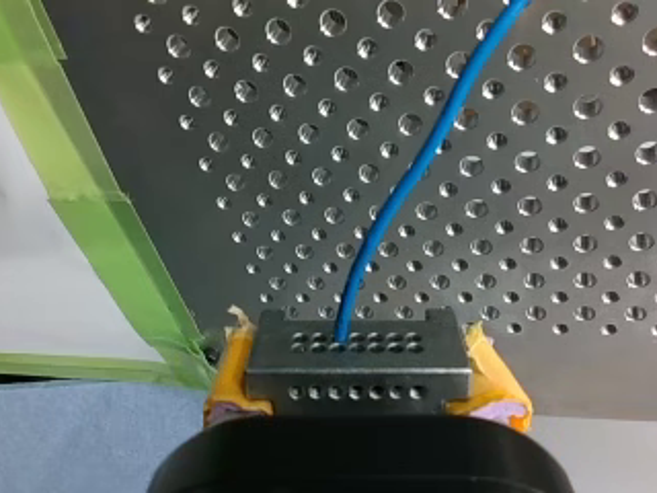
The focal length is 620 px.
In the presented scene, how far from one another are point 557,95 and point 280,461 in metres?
0.167

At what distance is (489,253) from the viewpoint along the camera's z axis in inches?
10.35

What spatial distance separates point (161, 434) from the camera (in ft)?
1.473

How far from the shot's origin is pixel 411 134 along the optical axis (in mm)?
235

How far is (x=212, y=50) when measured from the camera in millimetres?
232

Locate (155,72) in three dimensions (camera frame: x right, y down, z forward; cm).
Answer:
(-6.7, -6.7, 24.5)

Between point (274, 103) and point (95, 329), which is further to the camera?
point (95, 329)

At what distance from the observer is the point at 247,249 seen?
0.298 metres

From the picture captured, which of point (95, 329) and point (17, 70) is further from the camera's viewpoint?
point (95, 329)

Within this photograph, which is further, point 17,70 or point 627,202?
point 17,70

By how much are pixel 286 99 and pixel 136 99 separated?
64 mm

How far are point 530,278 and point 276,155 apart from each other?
0.403ft

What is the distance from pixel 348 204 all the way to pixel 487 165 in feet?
0.201

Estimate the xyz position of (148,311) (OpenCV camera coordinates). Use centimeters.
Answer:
(-10.2, 3.7, 35.3)

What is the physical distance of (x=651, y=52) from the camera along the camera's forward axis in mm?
194

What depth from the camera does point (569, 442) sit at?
13.83 inches

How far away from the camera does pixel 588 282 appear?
261 millimetres
